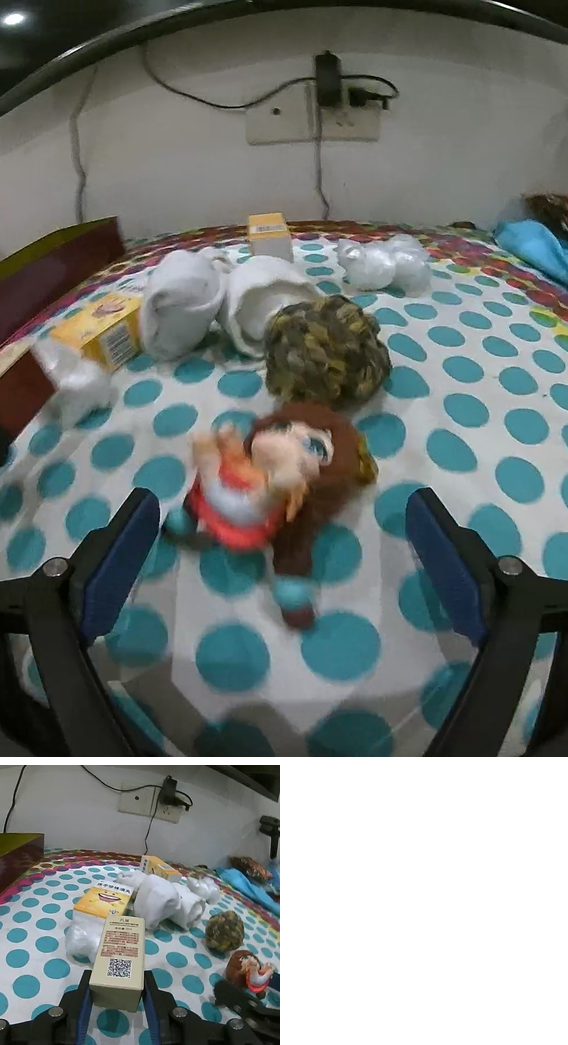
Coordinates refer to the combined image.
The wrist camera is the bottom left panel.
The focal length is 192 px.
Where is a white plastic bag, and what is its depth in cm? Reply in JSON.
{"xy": [83, 938], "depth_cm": 16.3}
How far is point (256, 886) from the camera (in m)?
0.46
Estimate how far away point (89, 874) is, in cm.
34.8
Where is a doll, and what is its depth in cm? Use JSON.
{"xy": [249, 971], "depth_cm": 14.2}
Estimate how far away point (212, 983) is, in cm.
17.5
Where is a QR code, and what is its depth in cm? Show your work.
Location: (119, 968)
Endpoints: (107, 967), (130, 968)
Size in the image = √((130 − 107)² + (968 − 967)²) = 23 px
Real size ≈ 1.3 cm
Depth = focal length × real size ÷ size in the image = 192 × 1.3 ÷ 23 = 10.9 cm
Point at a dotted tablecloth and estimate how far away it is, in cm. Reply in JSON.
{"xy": [2, 933], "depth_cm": 18.7}
